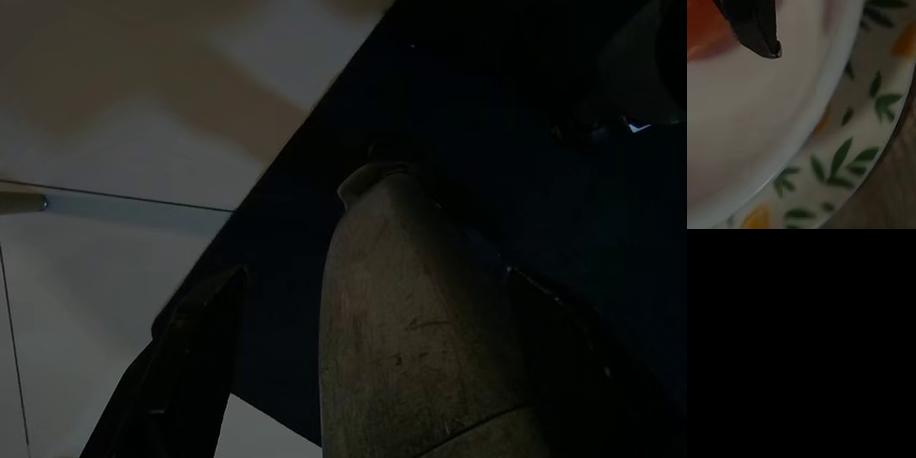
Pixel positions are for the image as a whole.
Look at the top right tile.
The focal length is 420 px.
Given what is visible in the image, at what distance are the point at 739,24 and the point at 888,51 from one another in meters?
0.08

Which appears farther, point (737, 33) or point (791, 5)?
point (791, 5)

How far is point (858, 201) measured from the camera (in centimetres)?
16.4

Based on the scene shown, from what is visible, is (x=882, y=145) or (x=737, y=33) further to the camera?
(x=882, y=145)

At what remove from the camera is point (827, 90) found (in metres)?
0.12

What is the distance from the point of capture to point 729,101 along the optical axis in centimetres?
14.5

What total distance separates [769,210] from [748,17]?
10.4 centimetres

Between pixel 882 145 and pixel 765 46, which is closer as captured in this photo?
pixel 765 46

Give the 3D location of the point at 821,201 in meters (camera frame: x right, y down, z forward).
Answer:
(0.008, 0.034, 0.165)

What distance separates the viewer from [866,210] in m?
0.16

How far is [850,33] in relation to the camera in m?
0.10

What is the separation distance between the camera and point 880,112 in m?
0.16

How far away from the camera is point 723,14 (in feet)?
0.27

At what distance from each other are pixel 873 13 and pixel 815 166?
0.06 m

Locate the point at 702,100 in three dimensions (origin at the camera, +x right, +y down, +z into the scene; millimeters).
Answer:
(-34, -5, 147)

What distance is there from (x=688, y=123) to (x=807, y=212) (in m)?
0.06

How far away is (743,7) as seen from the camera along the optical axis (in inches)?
3.20
